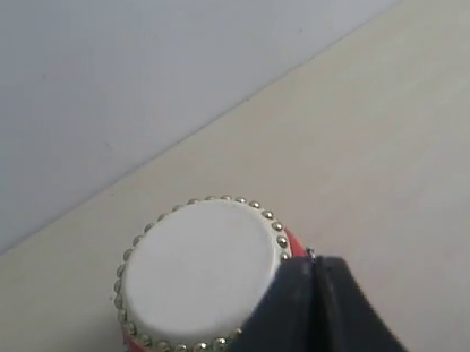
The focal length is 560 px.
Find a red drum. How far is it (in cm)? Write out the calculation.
Position in the image: (195, 275)
Edge pixels: (129, 350), (259, 205)
Apparent size = sqrt((259 - 129)^2 + (350 - 205)^2) = 195 px
True size ≈ 13.1 cm
Depth = focal length * true size / apparent size = 560 * 13.1 / 195 = 37.6 cm
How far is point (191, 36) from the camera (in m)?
0.57
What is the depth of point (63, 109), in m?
0.52
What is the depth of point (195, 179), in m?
0.59
